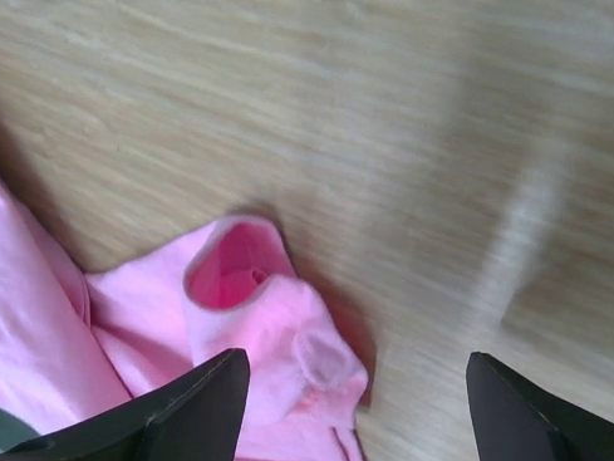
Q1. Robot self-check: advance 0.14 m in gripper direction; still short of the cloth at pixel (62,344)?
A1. no

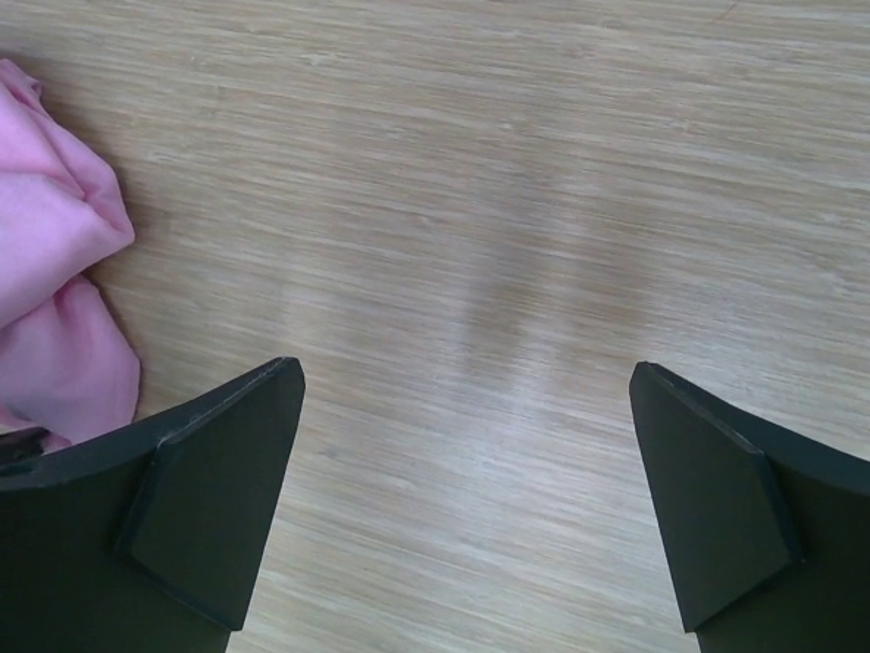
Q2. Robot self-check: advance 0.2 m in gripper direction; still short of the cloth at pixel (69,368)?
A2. no

